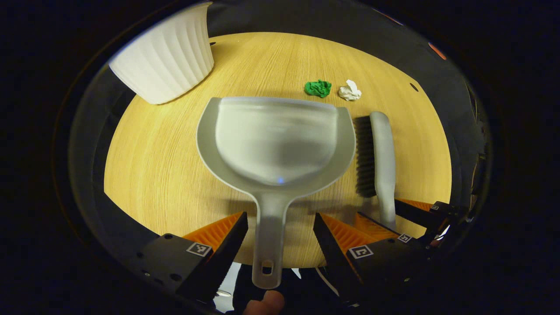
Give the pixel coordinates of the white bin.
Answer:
[169, 56]

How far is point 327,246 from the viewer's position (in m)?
0.090

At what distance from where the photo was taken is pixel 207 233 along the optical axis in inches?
3.32

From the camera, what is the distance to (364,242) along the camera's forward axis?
0.233 ft

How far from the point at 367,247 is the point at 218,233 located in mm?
108

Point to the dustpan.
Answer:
[275, 140]

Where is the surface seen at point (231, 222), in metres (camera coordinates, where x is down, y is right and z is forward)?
(0.063, -0.043, 0.108)

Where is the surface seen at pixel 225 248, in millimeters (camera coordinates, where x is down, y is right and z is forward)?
(69, -37, 72)

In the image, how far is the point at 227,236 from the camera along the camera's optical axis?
3.38 inches

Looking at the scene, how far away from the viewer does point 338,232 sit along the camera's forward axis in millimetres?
90

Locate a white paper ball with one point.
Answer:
[350,90]

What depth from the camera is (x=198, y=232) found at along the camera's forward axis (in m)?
0.084

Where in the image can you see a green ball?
[318,88]

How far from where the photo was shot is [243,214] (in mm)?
123

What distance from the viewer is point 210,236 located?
0.082 meters

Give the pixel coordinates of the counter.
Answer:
(153, 166)
